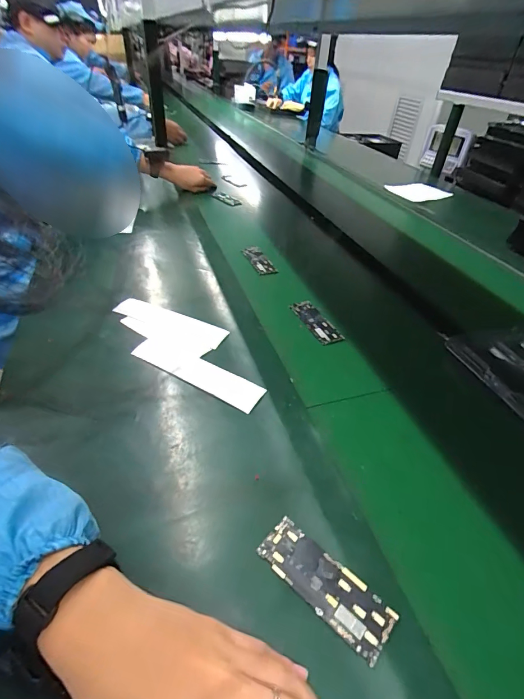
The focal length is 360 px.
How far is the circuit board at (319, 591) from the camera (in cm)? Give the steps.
Endpoints: (271, 531), (386, 642)
Actual size ≈ 14.4 cm
Size in the image = √((386 - 271)² + (642 - 531)²) = 160 px
Depth = focal length × actual size / size in the image = 360 × 14.4 / 160 = 32.4 cm
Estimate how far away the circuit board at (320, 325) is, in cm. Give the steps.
Endpoints: (295, 302), (335, 343)
Actual size ≈ 10.2 cm
Size in the image = √((335 - 295)² + (343 - 302)²) = 57 px
Depth = focal length × actual size / size in the image = 360 × 10.2 / 57 = 64.4 cm
